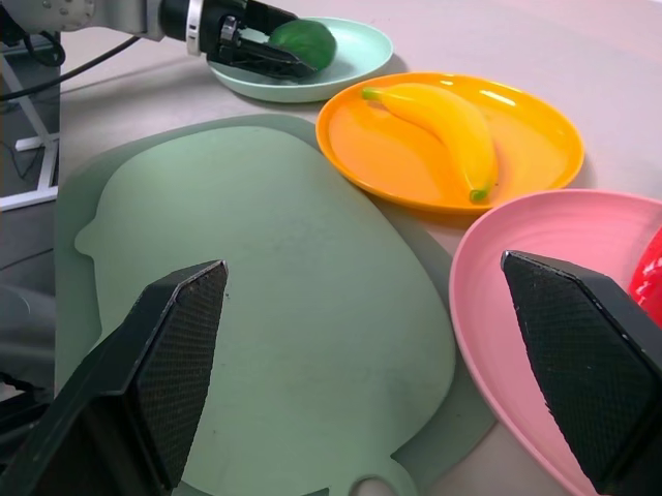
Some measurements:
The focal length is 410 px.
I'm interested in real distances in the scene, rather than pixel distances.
Give me the direct distance from pixel (260, 351) to pixel (222, 249). Approximately 76 mm.
From the viewpoint of this shot, is pixel (222, 249) under 300 mm away? Reply YES or NO. YES.
From the viewpoint of this shot, is pixel (239, 243) under 300 mm away? Reply YES or NO. YES.
Estimate the distance from the camera to pixel (260, 351). Approximately 201 mm.
Tell me the distance from the camera to pixel (432, 413). Approximately 175 mm.
Where along the depth axis is pixel (538, 187), counting from the camera? Approximately 273 mm.
Along the viewing direction, how far away is pixel (204, 88)? Approximately 409 mm.
Depth to pixel (222, 30), please. Approximately 356 mm.
